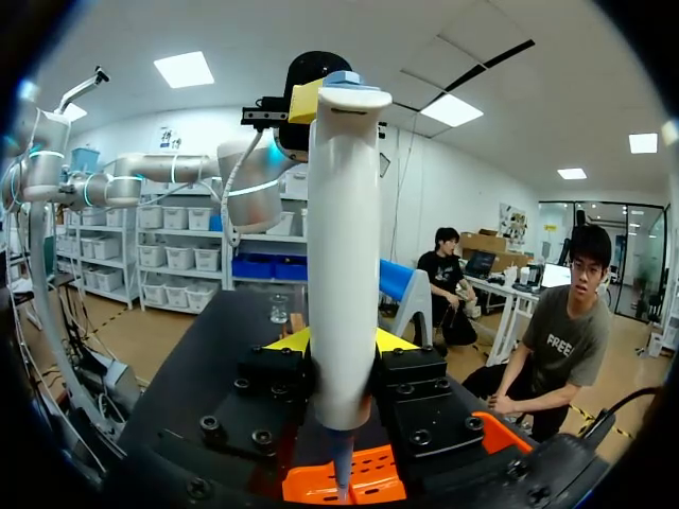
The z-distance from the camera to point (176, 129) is 2.1 metres.
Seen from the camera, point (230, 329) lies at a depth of 0.6 metres.
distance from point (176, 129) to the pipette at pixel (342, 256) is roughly 3.4 metres
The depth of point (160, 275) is 2.1 metres.
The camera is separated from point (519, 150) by 2.5 metres.
